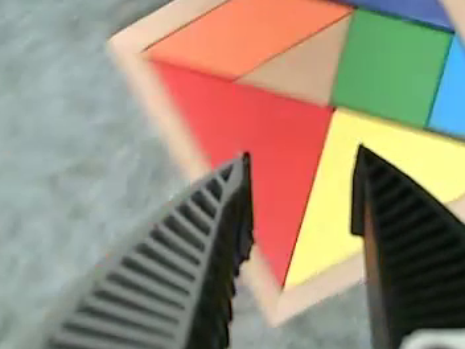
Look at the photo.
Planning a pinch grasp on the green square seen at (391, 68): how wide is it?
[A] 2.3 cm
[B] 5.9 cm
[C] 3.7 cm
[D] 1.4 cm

[C] 3.7 cm

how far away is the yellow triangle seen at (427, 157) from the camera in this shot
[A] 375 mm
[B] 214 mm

[B] 214 mm

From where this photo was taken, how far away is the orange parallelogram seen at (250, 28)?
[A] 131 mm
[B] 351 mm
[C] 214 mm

[C] 214 mm

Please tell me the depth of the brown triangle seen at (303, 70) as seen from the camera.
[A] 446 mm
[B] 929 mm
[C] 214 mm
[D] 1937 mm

[C] 214 mm

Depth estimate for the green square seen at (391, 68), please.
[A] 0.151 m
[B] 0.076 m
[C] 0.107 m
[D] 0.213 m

[D] 0.213 m

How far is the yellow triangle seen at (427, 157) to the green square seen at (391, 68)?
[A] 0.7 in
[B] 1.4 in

[B] 1.4 in

